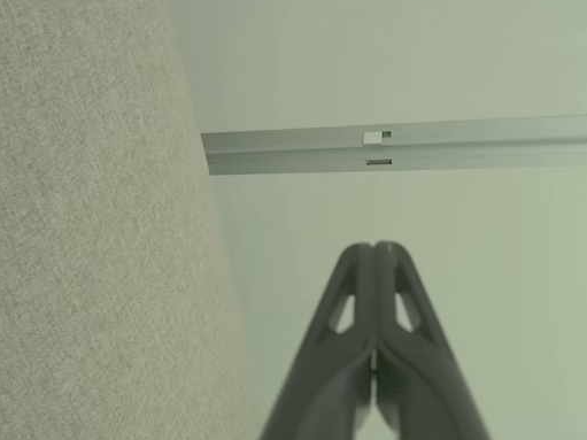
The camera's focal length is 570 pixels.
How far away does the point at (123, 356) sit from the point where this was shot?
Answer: 11.1in
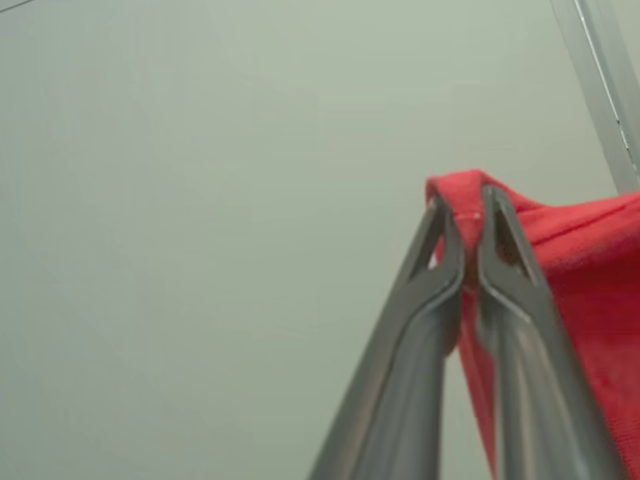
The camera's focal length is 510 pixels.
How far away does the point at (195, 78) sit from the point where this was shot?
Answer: 19.9in
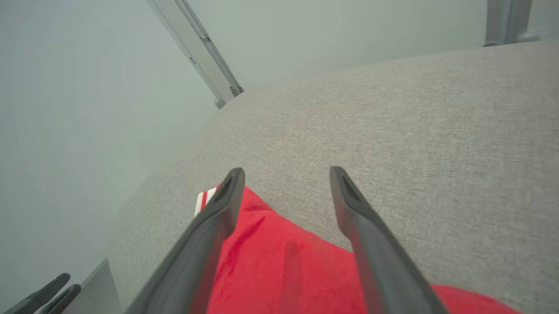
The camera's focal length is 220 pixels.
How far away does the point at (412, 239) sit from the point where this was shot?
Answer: 5.7in
